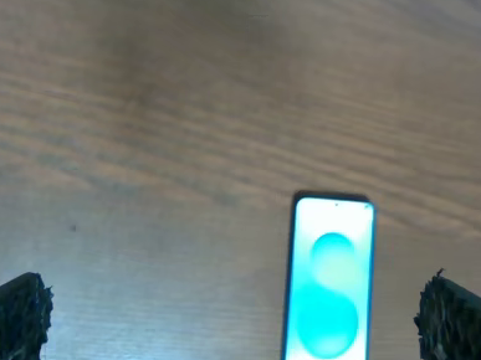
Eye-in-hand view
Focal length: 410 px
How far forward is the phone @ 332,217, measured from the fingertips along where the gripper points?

about 212 mm

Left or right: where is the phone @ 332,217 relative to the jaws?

right

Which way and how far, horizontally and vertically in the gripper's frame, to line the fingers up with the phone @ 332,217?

right 80 mm; down 124 mm

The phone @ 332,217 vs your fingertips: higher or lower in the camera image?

higher

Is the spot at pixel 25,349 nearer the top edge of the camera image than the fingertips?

no

